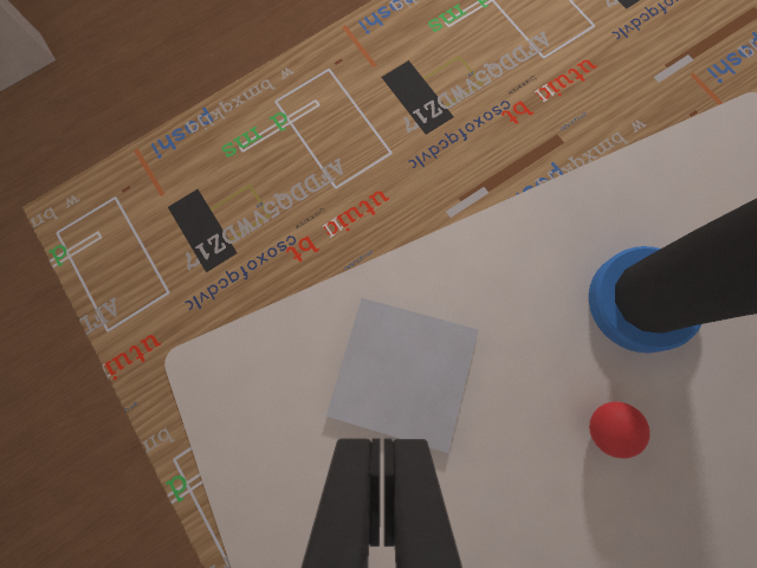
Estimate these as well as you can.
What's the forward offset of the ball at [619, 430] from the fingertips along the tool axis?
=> 23.2cm
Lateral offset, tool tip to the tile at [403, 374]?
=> 1.8cm to the right
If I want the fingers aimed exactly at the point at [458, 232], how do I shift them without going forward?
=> 7.0cm to the right, 9.6cm up
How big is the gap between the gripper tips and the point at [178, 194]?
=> 41.7cm
